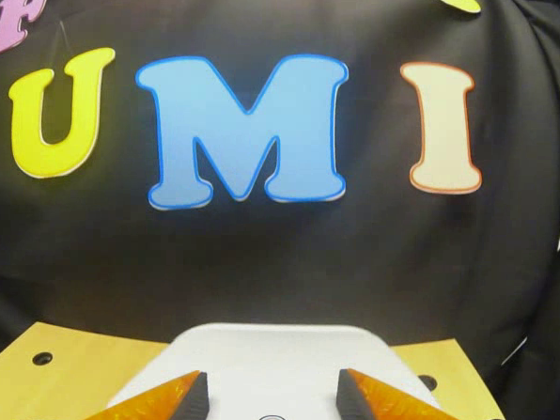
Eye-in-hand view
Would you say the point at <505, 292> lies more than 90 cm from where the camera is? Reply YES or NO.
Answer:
NO
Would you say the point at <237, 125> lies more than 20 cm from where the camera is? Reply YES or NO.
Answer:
YES
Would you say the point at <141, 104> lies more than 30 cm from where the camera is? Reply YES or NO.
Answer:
YES
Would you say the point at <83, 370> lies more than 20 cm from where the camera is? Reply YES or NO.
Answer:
YES
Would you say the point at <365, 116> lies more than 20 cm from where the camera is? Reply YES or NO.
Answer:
YES
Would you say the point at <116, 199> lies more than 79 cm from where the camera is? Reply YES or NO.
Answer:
NO
